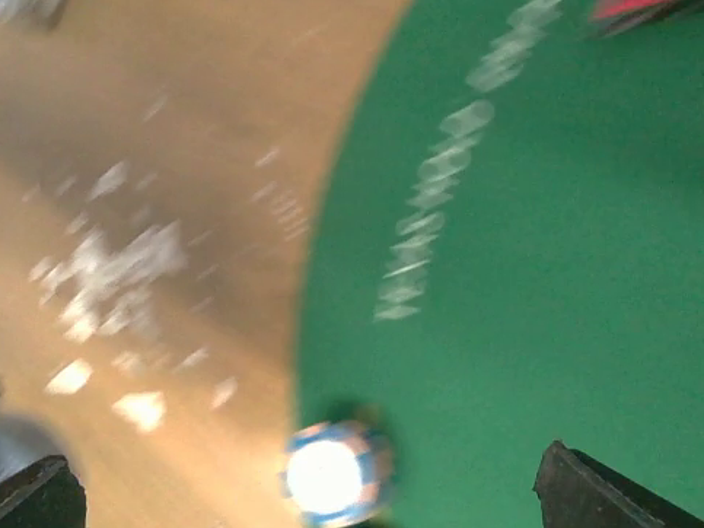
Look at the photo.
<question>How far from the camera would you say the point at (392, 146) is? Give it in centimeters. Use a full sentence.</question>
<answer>Measured from the camera, the point at (392, 146) is 23.0 centimeters away.</answer>
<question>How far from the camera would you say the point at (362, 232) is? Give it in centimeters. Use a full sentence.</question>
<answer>Measured from the camera, the point at (362, 232) is 23.5 centimeters away.</answer>
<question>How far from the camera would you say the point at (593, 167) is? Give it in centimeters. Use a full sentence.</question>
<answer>Measured from the camera, the point at (593, 167) is 19.5 centimeters away.</answer>
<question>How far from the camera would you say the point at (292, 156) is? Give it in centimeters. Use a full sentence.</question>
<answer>Measured from the camera, the point at (292, 156) is 25.6 centimeters away.</answer>
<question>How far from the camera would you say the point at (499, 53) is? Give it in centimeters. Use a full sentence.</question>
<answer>Measured from the camera, the point at (499, 53) is 21.2 centimeters away.</answer>
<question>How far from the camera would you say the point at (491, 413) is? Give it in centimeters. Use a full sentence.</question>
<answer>Measured from the camera, the point at (491, 413) is 20.6 centimeters away.</answer>
